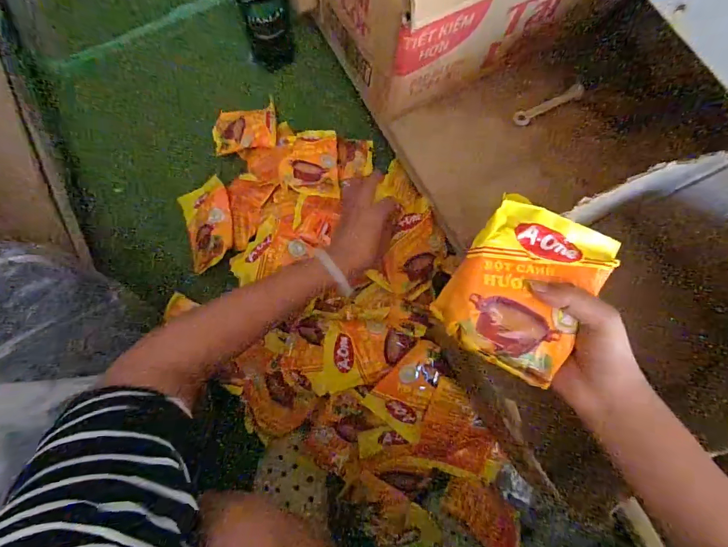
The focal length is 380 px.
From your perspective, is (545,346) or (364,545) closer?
(545,346)

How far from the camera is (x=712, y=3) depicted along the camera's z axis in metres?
0.146

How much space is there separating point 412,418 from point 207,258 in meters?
0.402

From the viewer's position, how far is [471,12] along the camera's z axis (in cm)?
43.3

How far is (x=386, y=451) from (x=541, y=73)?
578 millimetres

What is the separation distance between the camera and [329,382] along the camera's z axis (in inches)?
20.02

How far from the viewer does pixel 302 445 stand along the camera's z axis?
0.546 m

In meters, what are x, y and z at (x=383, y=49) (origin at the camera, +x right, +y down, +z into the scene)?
(0.026, -0.294, 0.500)

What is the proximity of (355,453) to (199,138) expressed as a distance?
2.118ft

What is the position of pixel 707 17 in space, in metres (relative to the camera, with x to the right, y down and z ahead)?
(0.134, -0.100, 0.149)

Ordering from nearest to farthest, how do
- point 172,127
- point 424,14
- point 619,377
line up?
point 619,377, point 424,14, point 172,127

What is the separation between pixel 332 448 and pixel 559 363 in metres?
0.353

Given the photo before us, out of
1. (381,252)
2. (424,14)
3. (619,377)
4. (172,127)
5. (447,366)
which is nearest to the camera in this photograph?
(619,377)

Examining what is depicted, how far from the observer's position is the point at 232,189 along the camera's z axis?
638mm

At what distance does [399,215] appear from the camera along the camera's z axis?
0.561 m

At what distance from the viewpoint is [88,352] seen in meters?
0.481

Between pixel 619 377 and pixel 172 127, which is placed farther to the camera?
pixel 172 127

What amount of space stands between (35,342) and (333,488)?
16.08 inches

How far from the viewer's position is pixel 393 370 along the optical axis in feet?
1.667

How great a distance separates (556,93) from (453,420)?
48.9 centimetres

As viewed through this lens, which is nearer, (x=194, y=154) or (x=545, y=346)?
(x=545, y=346)

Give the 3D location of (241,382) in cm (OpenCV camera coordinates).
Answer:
(-19.2, 17.0, 59.5)

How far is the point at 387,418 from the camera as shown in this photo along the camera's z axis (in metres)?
0.519
